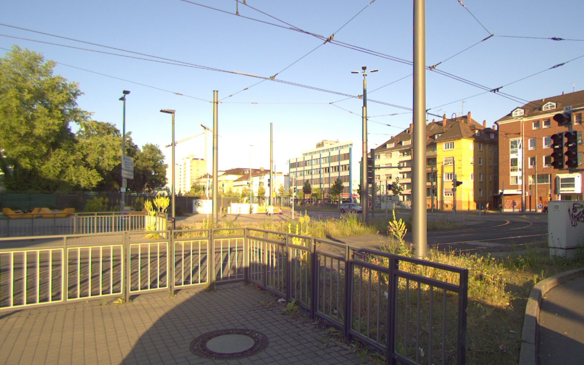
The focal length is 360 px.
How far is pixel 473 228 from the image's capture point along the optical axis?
1895cm

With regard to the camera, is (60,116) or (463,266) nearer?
(463,266)

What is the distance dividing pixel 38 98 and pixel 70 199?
17.8 meters

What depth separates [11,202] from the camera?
124 feet

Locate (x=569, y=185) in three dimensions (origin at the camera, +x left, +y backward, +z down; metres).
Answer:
(-46.48, -59.52, 0.43)

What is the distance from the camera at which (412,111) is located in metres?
6.84

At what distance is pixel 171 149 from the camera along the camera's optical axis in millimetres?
13341

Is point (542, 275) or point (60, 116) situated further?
point (60, 116)

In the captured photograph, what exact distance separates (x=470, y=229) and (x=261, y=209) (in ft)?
117

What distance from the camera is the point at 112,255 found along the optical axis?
9.34 metres

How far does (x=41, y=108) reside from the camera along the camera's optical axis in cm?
4557

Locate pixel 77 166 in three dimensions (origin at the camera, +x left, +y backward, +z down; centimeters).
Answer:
(3786, -6287, -261)

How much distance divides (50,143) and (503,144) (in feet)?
268

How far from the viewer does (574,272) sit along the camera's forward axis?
7150mm

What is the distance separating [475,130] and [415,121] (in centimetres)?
8292

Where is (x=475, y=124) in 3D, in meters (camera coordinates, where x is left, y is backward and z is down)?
(-41.06, -80.07, -12.41)

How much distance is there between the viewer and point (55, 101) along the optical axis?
165 ft

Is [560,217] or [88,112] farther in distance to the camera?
[88,112]

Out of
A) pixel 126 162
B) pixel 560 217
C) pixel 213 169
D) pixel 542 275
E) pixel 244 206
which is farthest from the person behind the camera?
pixel 244 206

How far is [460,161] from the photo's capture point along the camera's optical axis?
75.3 m

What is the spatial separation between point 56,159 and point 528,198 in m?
79.1

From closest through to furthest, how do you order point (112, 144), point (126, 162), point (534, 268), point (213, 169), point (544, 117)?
point (534, 268) → point (213, 169) → point (126, 162) → point (112, 144) → point (544, 117)

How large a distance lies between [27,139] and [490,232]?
195 ft
